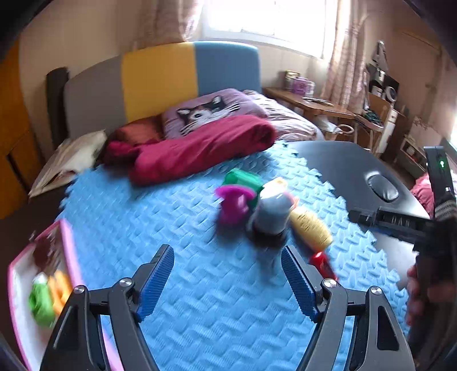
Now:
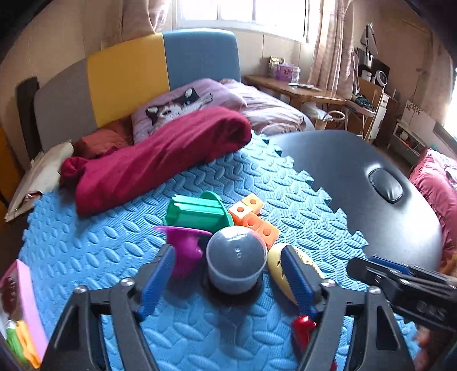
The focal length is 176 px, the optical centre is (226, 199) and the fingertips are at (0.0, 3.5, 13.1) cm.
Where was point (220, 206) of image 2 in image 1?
[260, 180]
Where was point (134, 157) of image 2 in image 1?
[187, 145]
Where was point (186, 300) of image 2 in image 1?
[235, 242]
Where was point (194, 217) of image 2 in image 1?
[245, 184]
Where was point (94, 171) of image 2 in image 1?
[148, 152]
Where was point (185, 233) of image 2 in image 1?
[239, 193]
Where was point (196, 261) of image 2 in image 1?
[242, 215]
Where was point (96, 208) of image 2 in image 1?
[153, 180]
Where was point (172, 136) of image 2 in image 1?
[219, 133]
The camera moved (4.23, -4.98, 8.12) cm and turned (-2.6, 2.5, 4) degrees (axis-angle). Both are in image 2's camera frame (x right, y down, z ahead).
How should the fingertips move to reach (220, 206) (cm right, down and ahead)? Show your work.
In image 1: (260, 180)
Lens distortion: small
Without the rotation = (260, 180) rotated by (2.6, -2.5, -4) degrees = (251, 170)
Parallax in y = 170 - 206 = -36 px
Pixels from centre = 170 - 199 = -29 px
Depth = (focal length * move down - pixels from centre * move ahead) / parallax = (176 * (-4.98) - (-29) * 8.12) / (-36) = (-876.48 - (-235.48)) / (-36) = -641 / (-36) = 17.8 cm
Right of the camera = (x - centre x) * depth / focal length = (220 - 226) * 17.8 / 176 = -0.6 cm
Down from the camera = (y - centre y) * depth / focal length = (206 - 199) * 17.8 / 176 = 0.7 cm
From the fingertips = (right, down, depth) - fingertips = (-0.6, 0.7, 17.8) - (0.0, 3.5, 13.1) = (-0.6, -2.8, 4.7) cm
Is that point where the fingertips would close? no
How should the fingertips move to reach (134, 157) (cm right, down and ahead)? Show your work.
In image 1: (187, 145)
Lens distortion: too large to triangulate
Estimated depth ≈ 23.5 cm
Right of the camera ≈ -14.0 cm
Down from the camera ≈ -6.3 cm
From the fingertips = (right, down, depth) - fingertips = (-14.0, -6.3, 23.5) - (0.0, 3.5, 13.1) = (-14.0, -9.8, 10.4) cm
Is that point where the fingertips would close? no
